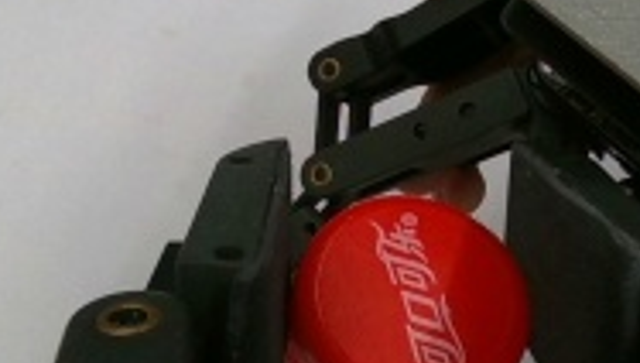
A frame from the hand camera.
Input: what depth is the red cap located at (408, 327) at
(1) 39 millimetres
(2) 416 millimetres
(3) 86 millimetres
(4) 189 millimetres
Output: 3
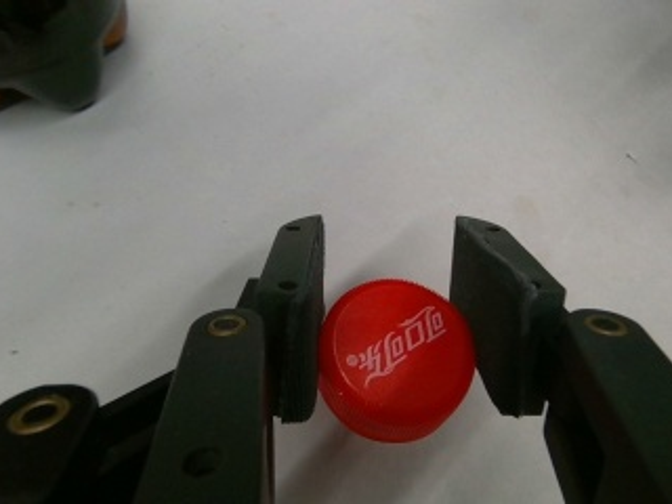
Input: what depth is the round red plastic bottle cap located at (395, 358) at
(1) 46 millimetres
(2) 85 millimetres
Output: 2
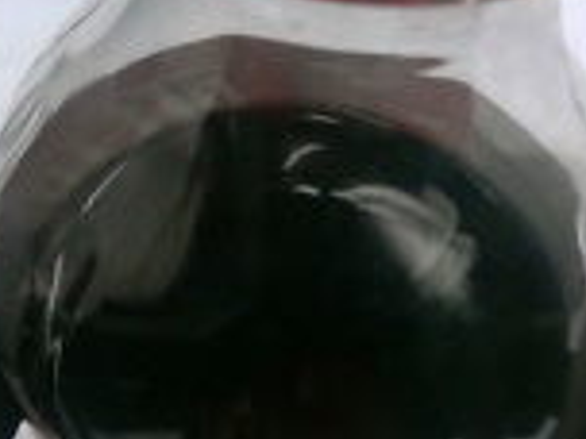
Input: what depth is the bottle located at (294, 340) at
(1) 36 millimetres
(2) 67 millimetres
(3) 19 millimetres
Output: 2
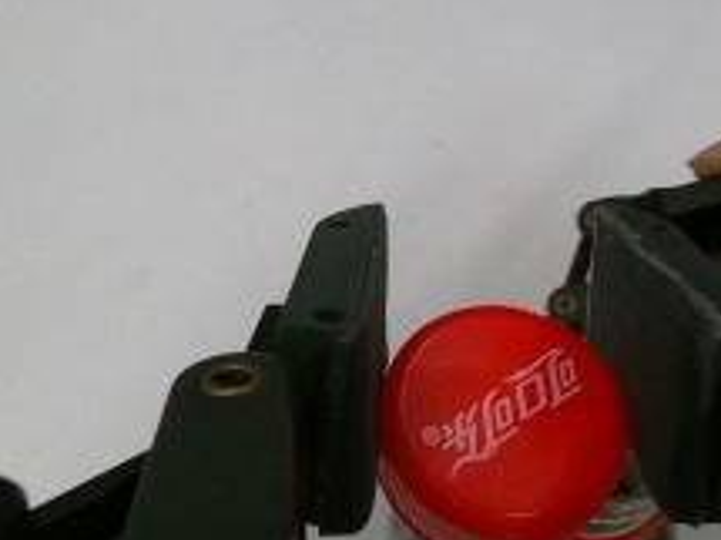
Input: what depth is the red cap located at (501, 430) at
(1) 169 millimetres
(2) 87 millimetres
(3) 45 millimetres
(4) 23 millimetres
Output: 2
